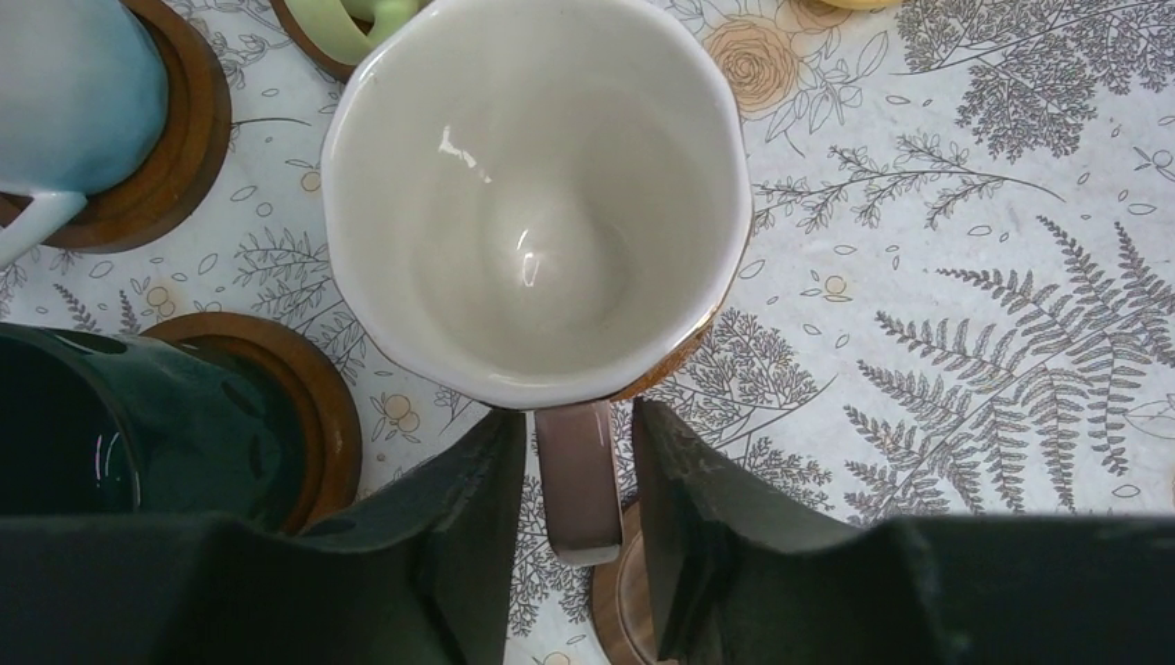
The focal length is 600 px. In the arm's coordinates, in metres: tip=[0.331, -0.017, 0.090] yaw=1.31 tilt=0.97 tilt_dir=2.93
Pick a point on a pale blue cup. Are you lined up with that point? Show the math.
Pale blue cup: at (83, 75)
Where the gripper would land if lowered straight down: (581, 413)
Gap right in the picture ~ -0.166 m
Gap up in the picture ~ 0.108 m
Picture right, in the arm's axes = (cos(yaw), sin(yaw)) = (cos(1.31), sin(1.31)) = (0.258, 0.966)
Picture up, in the arm's axes = (-sin(yaw), cos(yaw)) = (-0.966, 0.258)
Move = gap right * picture right + gap up * picture up = -0.166 * (0.258, 0.966) + 0.108 * (-0.966, 0.258) = (-0.147, -0.132) m
Goal = tip + move = (0.331, -0.017) + (-0.147, -0.132) = (0.184, -0.149) m
Length of the move = sqrt((-0.147)**2 + (-0.132)**2) = 0.198 m
Lined up (within 0.02 m)? 0.198 >= 0.02, so no
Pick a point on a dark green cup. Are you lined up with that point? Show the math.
Dark green cup: at (148, 426)
Where the gripper would land if lowered straight down: (581, 413)
Gap right in the picture ~ -0.108 m
Gap up in the picture ~ -0.004 m
Picture right, in the arm's axes = (cos(yaw), sin(yaw)) = (cos(1.31), sin(1.31)) = (0.258, 0.966)
Picture up, in the arm's axes = (-sin(yaw), cos(yaw)) = (-0.966, 0.258)
Move = gap right * picture right + gap up * picture up = -0.108 * (0.258, 0.966) + (-0.004) * (-0.966, 0.258) = (-0.024, -0.105) m
Goal = tip + move = (0.331, -0.017) + (-0.024, -0.105) = (0.307, -0.122) m
Length of the move = sqrt((-0.024)**2 + (-0.105)**2) = 0.108 m
Lined up (within 0.02 m)? 0.108 >= 0.02, so no
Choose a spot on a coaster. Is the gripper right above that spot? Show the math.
Coaster: at (251, 338)
Where the gripper would land if lowered straight down: (581, 413)
Gap right in the picture ~ -0.131 m
Gap up in the picture ~ 0.025 m
Picture right, in the arm's axes = (cos(yaw), sin(yaw)) = (cos(1.31), sin(1.31)) = (0.258, 0.966)
Picture up, in the arm's axes = (-sin(yaw), cos(yaw)) = (-0.966, 0.258)
Move = gap right * picture right + gap up * picture up = -0.131 * (0.258, 0.966) + 0.025 * (-0.966, 0.258) = (-0.058, -0.120) m
Goal = tip + move = (0.331, -0.017) + (-0.058, -0.120) = (0.273, -0.137) m
Length of the move = sqrt((-0.058)**2 + (-0.120)**2) = 0.133 m
Lined up (within 0.02 m)? 0.133 >= 0.02, so no
